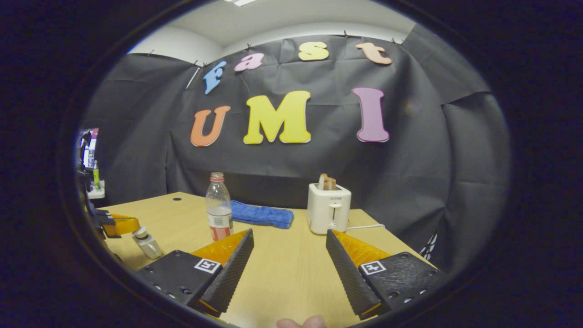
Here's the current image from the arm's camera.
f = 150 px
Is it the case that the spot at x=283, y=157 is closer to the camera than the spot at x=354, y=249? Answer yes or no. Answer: No.
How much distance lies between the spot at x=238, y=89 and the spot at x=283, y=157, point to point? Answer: 66.0 centimeters.
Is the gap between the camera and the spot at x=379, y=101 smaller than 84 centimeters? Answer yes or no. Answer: Yes.
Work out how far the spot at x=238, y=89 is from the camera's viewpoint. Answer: 82.2 centimeters.
